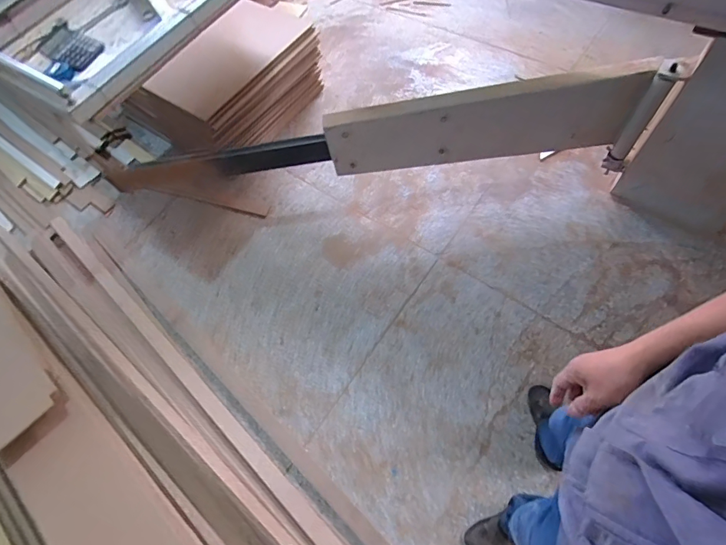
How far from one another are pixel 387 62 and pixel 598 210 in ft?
3.976

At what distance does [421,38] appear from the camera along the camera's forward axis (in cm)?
200.8

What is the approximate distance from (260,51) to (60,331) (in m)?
1.284

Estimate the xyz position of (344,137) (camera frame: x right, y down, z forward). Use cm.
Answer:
(-6.0, -43.6, 129.0)

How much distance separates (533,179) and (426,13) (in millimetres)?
1099

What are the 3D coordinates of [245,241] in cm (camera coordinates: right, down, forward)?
(-47.8, -12.6, 162.2)

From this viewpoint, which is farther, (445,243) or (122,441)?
(445,243)

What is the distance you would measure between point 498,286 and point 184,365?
1.145 meters

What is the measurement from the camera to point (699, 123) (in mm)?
1192

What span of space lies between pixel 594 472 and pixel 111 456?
125.0 centimetres

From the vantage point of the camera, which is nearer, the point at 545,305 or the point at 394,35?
the point at 545,305

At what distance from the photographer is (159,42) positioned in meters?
1.052

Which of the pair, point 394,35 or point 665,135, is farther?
point 394,35

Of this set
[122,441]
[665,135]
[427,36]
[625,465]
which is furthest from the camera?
[427,36]

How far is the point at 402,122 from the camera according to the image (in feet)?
4.202

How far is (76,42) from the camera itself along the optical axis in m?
1.086

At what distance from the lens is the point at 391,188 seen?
1.682 meters

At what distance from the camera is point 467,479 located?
3.886ft

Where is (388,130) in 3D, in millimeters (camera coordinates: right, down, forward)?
(83, -460, 1295)

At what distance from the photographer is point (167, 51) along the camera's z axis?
106.5cm

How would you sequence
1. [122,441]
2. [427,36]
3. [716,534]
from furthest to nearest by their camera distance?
[427,36], [122,441], [716,534]

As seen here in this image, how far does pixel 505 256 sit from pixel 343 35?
140.8cm

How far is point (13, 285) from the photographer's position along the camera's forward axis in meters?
1.439
